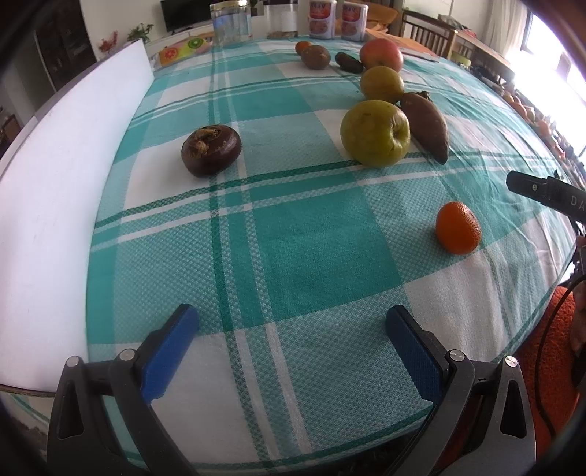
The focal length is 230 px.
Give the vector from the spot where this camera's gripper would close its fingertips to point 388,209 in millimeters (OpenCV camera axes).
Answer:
(65, -56, 7)

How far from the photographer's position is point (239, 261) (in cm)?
12.4

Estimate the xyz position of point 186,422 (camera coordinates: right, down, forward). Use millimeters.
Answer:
(-54, 95, 81)

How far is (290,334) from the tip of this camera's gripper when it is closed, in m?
0.03

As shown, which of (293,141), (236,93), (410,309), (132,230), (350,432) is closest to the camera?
(350,432)

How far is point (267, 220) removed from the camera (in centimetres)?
13.6

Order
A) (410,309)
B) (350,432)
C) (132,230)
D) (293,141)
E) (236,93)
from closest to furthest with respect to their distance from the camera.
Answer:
(350,432), (410,309), (132,230), (293,141), (236,93)

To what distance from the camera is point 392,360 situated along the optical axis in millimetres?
97

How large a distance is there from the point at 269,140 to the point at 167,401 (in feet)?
0.65

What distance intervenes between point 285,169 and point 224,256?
2.98 inches

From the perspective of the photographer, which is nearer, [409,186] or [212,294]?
[212,294]

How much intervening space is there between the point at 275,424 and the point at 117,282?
0.13 metres

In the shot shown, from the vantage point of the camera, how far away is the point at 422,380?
6.5cm

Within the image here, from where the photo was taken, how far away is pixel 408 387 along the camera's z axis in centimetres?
8.9

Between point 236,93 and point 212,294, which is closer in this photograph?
point 212,294

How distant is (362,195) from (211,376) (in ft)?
0.46

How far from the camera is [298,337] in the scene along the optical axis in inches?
4.14

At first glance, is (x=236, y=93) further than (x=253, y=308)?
Yes

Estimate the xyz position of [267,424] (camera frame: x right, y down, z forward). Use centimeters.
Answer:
(-1.1, 8.9, 8.4)

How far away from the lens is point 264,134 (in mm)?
176

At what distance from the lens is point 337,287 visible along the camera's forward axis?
116 mm

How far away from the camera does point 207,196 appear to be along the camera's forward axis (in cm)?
14.6

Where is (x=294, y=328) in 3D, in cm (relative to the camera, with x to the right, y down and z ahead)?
(0.2, 4.3, 10.7)

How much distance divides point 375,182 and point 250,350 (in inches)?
5.27

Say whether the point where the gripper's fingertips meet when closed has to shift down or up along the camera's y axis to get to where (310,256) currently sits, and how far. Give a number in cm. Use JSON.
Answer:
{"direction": "up", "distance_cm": 2.7}

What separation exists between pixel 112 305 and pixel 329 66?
0.39 m

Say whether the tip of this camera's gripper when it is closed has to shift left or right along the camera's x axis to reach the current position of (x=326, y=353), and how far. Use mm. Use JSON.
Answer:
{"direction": "right", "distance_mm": 18}
